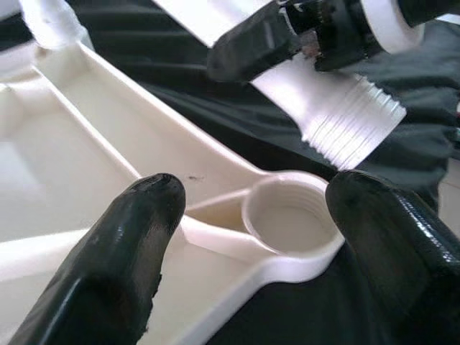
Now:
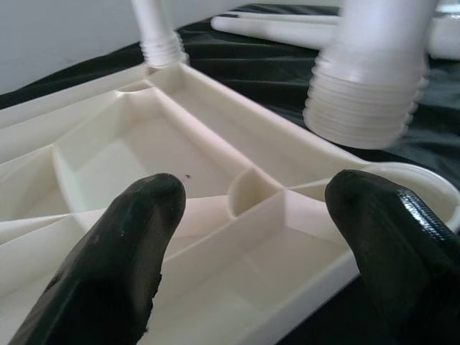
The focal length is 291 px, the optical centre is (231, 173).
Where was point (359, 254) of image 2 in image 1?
on the gripper
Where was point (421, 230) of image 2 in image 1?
on the gripper
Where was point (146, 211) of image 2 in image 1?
on the gripper
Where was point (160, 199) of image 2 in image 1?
on the gripper
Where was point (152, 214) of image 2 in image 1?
on the gripper
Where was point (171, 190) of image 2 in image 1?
on the gripper
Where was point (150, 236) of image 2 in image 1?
on the gripper
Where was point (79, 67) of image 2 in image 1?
out of view
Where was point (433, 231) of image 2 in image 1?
on the gripper
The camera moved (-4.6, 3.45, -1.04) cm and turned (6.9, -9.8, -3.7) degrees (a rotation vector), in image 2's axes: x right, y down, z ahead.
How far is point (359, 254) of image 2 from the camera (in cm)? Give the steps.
In image 1: it moves with the camera, so can't triangulate
Depth by eye ~ 8.2 cm
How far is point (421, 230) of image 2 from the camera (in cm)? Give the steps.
In image 1: it moves with the camera, so can't triangulate
Depth by eye ~ 6.2 cm
